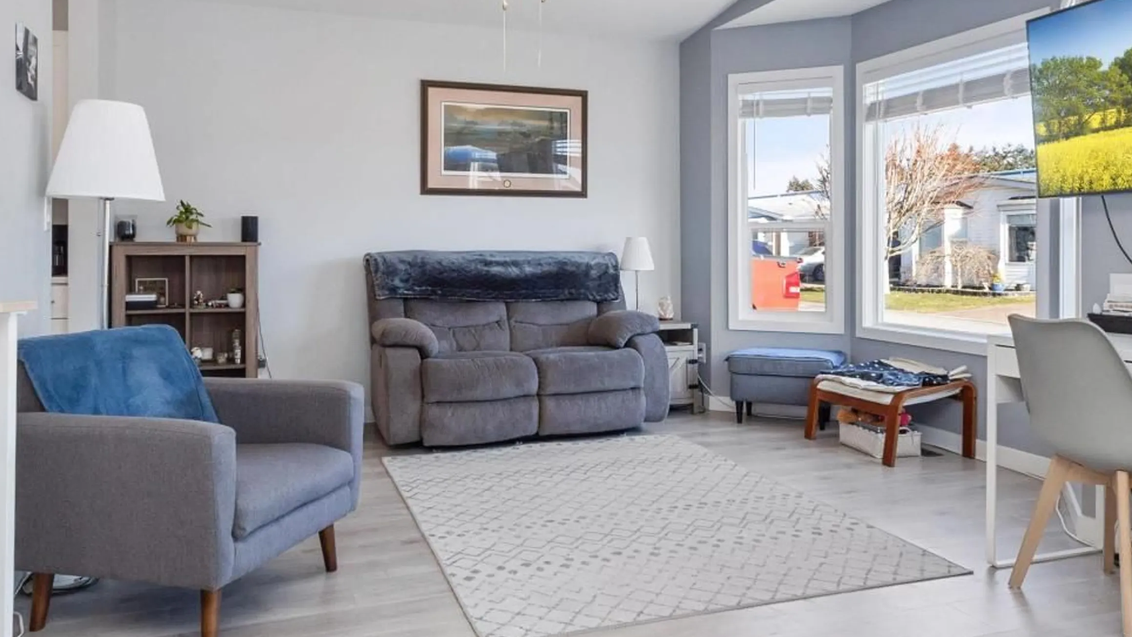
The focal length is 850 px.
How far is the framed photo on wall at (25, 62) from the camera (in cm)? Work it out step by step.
Edges: (26, 26), (26, 98)
True size: about 22.2 cm
Size in the image = 98 - 26 = 72 px
Distance from the camera = focal length * true size / size in the image = 850 * 22.2 / 72 = 262.1 cm
